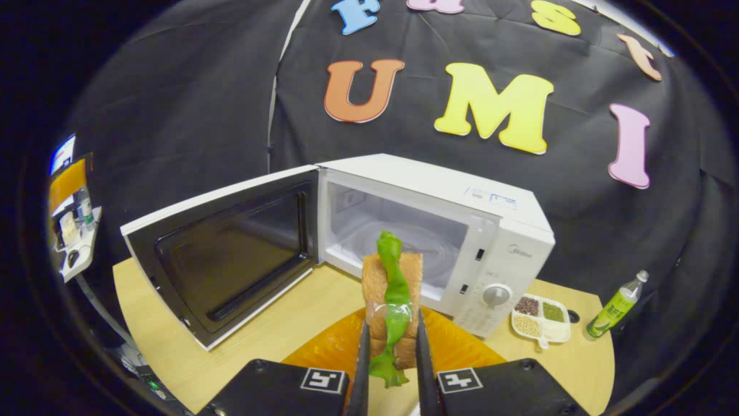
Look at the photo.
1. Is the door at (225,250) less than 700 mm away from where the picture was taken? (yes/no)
Yes.
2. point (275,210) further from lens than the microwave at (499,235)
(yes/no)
Yes.
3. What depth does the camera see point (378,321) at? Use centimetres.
I'd say 11.2 cm.
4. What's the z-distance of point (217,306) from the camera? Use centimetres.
Its depth is about 28.4 cm.
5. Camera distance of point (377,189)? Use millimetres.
It's about 386 mm away.
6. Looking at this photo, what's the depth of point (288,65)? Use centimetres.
Roughly 72.6 cm.
